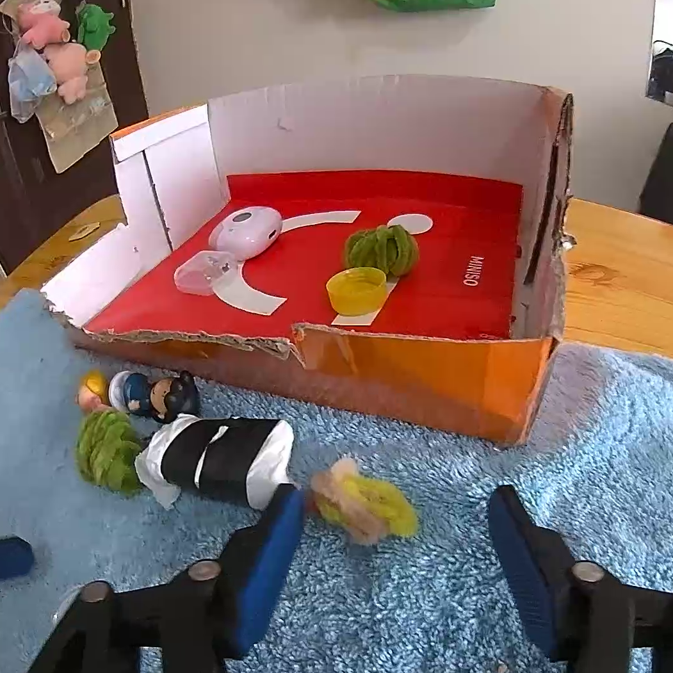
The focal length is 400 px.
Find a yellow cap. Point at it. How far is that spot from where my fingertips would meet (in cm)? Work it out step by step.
Where the fingertips would meet: pixel (396, 501), depth ≈ 12.9 cm
Yellow cap: pixel (356, 291), depth ≈ 19.1 cm
Ahead = object depth − fingertip depth = 19.1 − 12.9 = 6.2 cm
Right of the fingertips ≈ -1.9 cm
Down from the fingertips ≈ -8.7 cm
Total distance = √(ahead² + right² + down²) = √(6.2² + (-1.9)² + (-8.7)²) = 10.9 cm
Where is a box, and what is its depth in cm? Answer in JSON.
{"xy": [429, 374], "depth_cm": 11.6}
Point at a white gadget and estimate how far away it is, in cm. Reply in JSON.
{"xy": [243, 230], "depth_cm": 22.9}
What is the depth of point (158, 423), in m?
0.155
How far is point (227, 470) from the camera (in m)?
0.121
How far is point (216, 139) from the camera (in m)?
0.271
